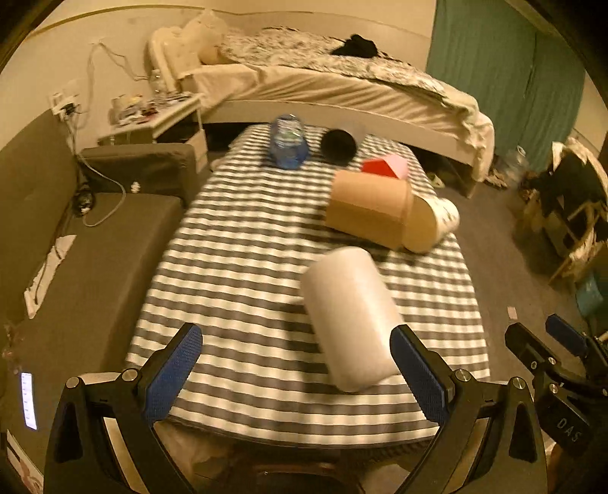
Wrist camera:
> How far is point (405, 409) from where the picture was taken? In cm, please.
16.3 cm
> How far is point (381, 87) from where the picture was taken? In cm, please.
90.1 cm
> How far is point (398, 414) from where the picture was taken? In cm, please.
16.1 cm
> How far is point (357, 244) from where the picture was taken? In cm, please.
27.5 cm
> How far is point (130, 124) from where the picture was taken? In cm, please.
68.7 cm
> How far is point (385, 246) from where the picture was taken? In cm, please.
27.7 cm
